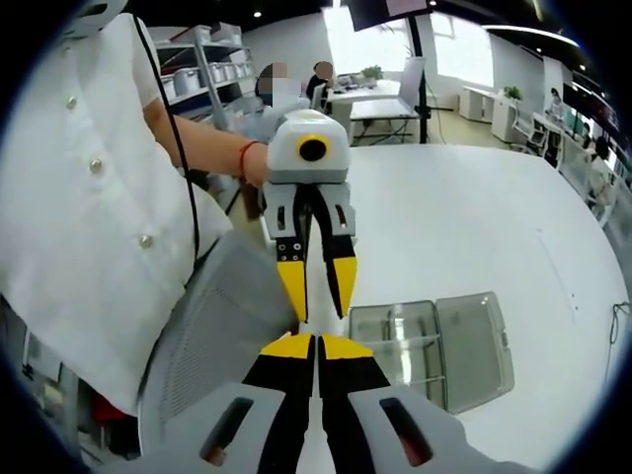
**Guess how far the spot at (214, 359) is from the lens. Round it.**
About 21 cm

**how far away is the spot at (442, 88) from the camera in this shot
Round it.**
About 307 cm

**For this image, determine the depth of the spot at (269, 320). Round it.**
About 30 cm

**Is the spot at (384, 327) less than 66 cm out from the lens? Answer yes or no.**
Yes

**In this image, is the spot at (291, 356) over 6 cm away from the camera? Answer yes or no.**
Yes

